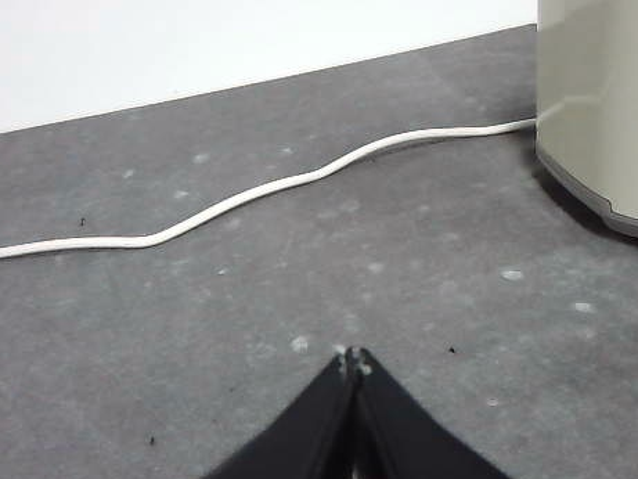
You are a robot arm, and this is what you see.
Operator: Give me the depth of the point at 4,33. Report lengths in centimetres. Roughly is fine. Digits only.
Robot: 68
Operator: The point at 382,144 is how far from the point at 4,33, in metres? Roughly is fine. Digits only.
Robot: 0.44
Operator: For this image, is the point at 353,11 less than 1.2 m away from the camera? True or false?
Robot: true
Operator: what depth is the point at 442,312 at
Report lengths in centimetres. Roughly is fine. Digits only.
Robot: 33
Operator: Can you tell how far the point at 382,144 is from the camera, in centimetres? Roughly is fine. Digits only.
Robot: 50
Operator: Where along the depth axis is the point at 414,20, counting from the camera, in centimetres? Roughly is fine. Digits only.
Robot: 75
